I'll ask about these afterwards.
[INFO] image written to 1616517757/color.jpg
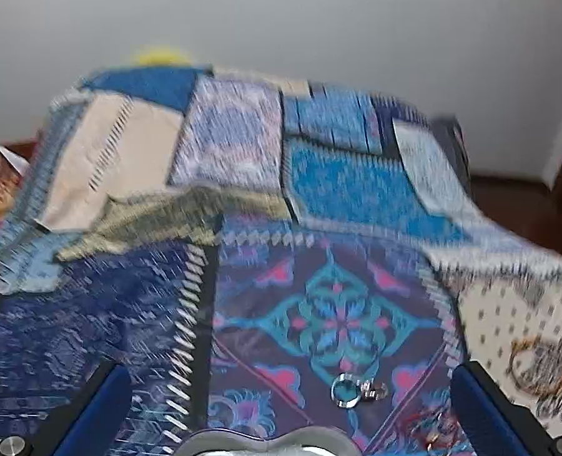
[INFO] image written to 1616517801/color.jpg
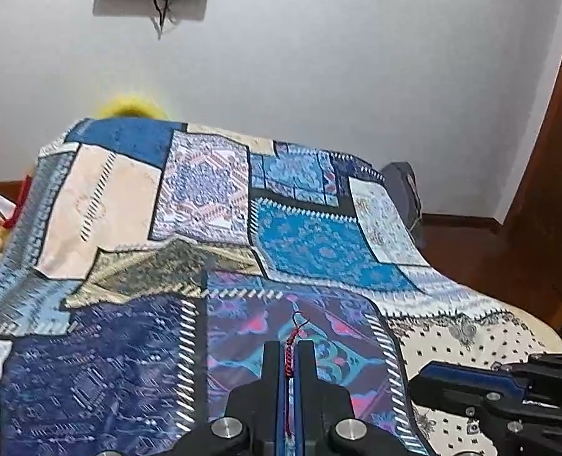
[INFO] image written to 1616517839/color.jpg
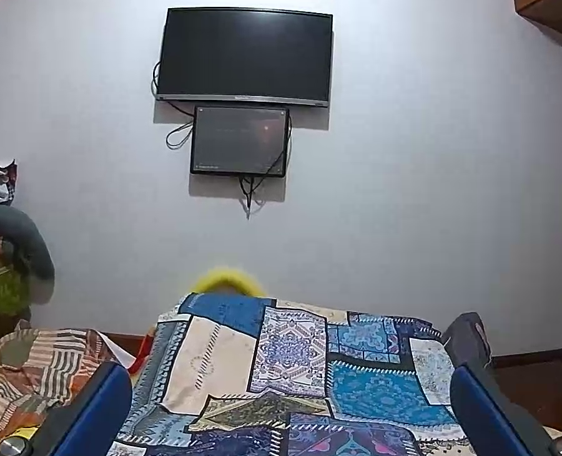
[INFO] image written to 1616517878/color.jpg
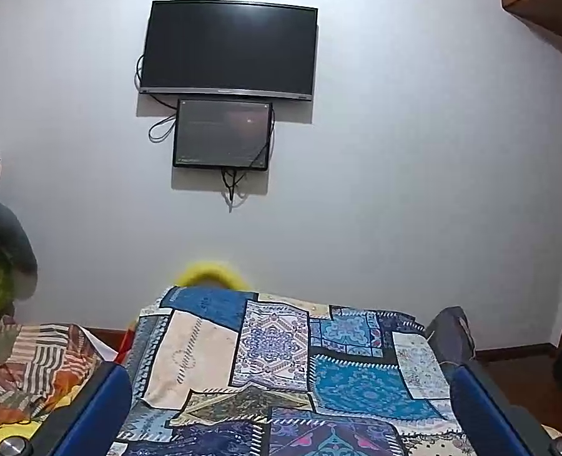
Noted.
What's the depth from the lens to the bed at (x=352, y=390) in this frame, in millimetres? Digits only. 759
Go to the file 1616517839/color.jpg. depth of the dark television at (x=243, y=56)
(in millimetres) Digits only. 1507
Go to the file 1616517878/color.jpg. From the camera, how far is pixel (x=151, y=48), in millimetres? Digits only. 1444
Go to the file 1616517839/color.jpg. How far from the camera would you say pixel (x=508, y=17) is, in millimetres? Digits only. 1610
